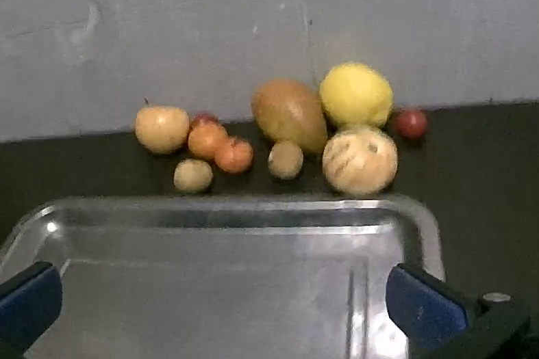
From the viewpoint of the camera, is the tray seen at (220, 214) to the right or left of the striped fruit seen at (358, 161)? left
Given that the tray seen at (220, 214) won't move, must the small red fruit seen at (411, 122) go left or right to reach it? left
Versus the tray seen at (220, 214), is the lemon further right or further left in the image? right
In this photo, which way must the striped fruit seen at (358, 161) travel vertically to reach the lemon: up or down? up
Can you confirm whether the striped fruit seen at (358, 161) is narrower than 3cm? True or false? false
Up or down in the image: which way must the tray seen at (220, 214) move to reach the small red fruit seen at (411, 122)? up
